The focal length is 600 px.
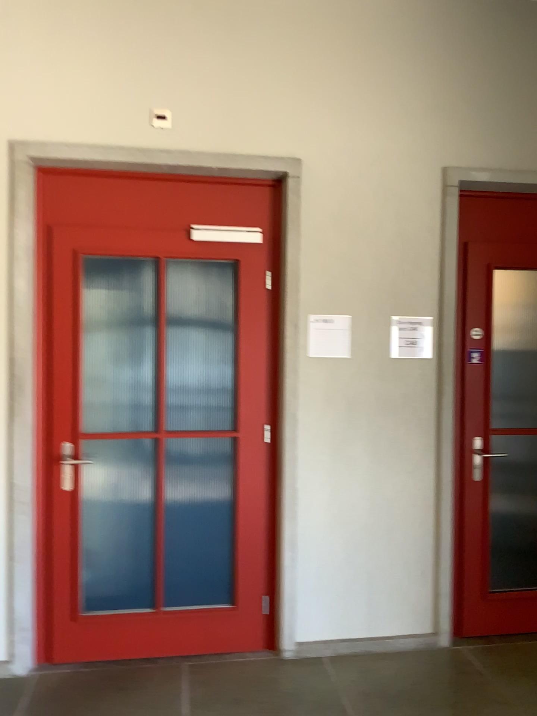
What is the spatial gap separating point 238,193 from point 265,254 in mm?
338

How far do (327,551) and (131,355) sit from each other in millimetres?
1400

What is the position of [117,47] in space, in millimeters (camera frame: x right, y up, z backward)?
(-709, 1431, -2832)

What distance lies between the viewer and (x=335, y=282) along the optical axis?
3006mm

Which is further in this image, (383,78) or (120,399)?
(120,399)

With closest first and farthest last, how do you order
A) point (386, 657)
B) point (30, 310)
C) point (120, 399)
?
point (30, 310) → point (386, 657) → point (120, 399)

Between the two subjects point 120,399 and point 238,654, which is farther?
point 120,399

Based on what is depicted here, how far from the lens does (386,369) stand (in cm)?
306

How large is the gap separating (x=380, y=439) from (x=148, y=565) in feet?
5.80

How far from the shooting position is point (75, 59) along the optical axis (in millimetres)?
2805

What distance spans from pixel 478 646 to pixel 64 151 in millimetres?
3226

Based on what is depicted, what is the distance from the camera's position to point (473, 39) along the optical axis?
3086 mm

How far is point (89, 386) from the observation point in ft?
12.3

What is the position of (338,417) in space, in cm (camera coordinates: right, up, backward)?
(36, -34, -302)

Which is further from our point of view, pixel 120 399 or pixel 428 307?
pixel 120 399

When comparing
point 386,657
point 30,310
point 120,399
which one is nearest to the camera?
point 30,310

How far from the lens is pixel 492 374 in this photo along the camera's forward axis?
3182mm

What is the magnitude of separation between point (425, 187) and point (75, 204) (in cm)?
175

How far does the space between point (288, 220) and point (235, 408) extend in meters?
0.98

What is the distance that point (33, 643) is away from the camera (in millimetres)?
2838

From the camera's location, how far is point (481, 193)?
3.16m

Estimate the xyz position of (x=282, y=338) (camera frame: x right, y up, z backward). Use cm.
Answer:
(8, 6, -302)

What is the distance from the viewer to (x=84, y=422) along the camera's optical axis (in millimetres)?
3771
